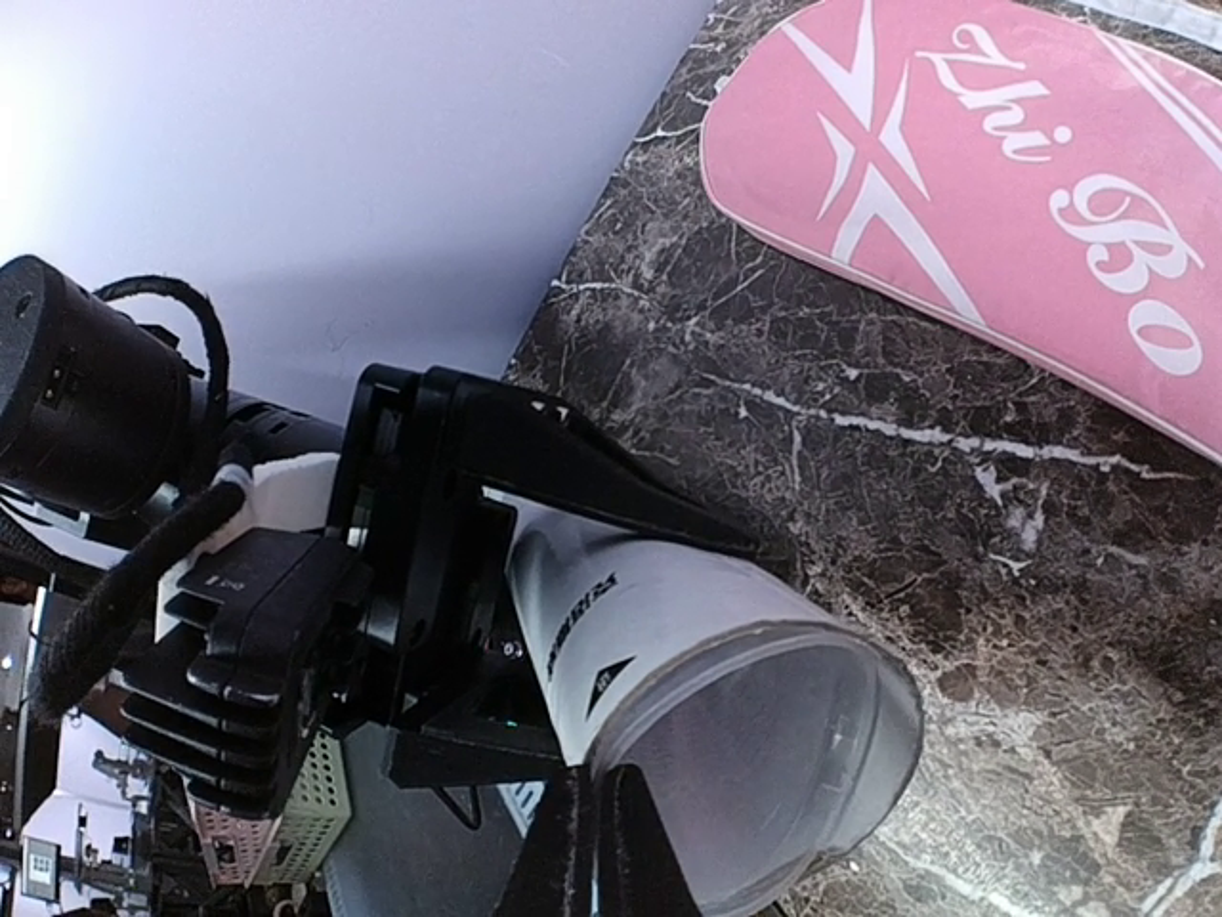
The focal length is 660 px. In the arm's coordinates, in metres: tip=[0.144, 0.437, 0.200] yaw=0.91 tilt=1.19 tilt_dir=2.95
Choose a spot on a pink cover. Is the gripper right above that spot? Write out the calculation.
Pink cover: pixel (999, 163)
Going straight down, the gripper lands at: (754, 789)
Gap right in the image ≈ 0.100 m
Gap up in the image ≈ 0.255 m
Image right, in the arm's axes = (cos(yaw), sin(yaw)) = (cos(0.91), sin(0.91)) = (0.614, 0.790)
Image up, in the arm's axes = (-sin(yaw), cos(yaw)) = (-0.790, 0.614)
Move = gap right × image right + gap up × image up = 0.100 × (0.614, 0.790) + 0.255 × (-0.790, 0.614) = (-0.140, 0.236) m
Target = tip + move = (0.144, 0.437) + (-0.140, 0.236) = (0.004, 0.673) m
Length of the move = √((-0.140)² + 0.236²) = 0.274 m
Lined up (within 0.02 m)? 0.274 ≥ 0.02, so no
